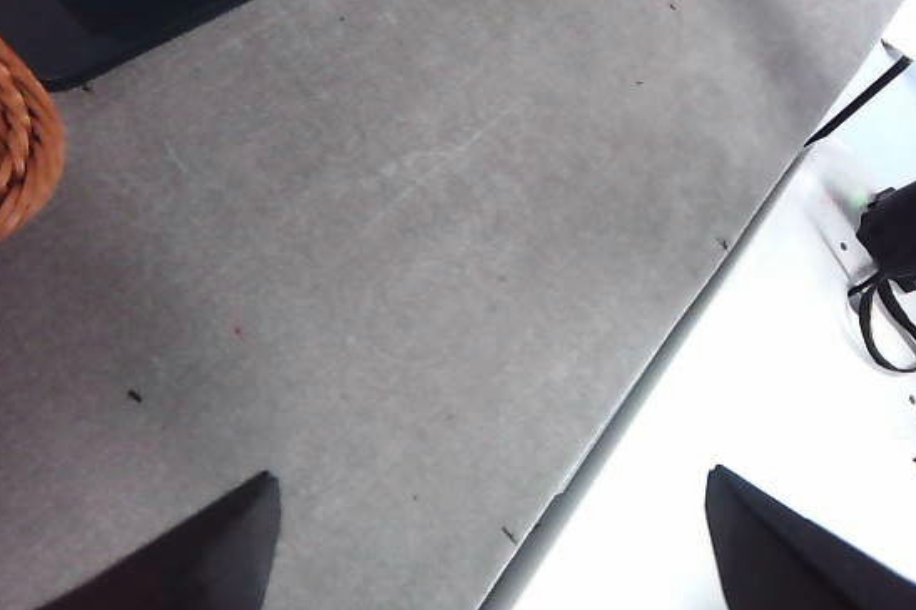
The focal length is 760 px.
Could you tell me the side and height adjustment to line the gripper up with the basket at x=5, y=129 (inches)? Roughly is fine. Left 6in, then up 2in
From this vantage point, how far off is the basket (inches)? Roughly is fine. 9in
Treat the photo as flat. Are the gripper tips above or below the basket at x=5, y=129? Below
